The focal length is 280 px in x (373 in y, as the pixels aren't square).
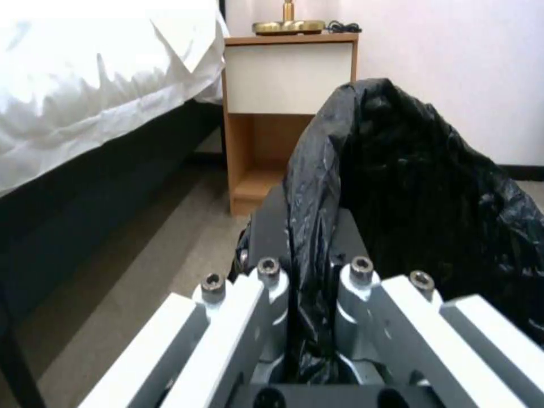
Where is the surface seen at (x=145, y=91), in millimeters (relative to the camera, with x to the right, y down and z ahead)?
(-247, -165, 543)

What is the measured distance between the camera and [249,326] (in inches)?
2.91

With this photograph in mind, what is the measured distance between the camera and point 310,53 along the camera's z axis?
0.771 metres

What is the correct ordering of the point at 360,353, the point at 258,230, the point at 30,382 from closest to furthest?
the point at 360,353 < the point at 258,230 < the point at 30,382

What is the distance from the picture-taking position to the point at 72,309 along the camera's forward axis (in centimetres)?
67.1

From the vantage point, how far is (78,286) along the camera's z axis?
2.400ft

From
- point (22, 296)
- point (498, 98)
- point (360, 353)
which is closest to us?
point (360, 353)

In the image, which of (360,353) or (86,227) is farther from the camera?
(86,227)

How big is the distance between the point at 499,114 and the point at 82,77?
4.462 feet

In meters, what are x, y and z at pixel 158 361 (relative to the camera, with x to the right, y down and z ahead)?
(-0.027, 0.029, 0.065)

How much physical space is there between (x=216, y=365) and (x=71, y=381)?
0.652m

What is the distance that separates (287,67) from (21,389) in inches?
30.06

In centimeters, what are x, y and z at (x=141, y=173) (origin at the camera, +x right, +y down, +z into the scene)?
(-29.8, -5.0, 63.5)

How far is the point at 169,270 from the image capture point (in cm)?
77.6

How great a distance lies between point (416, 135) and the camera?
17.8 centimetres

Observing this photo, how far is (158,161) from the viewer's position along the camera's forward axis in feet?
2.310

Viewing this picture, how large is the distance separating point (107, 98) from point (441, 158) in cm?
48.1

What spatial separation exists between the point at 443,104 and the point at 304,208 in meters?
1.241

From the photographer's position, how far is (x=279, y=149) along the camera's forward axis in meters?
1.220

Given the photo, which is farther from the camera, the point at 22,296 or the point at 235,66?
the point at 235,66

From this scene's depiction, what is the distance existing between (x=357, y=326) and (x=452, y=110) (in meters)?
1.273

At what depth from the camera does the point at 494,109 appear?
3.512 ft
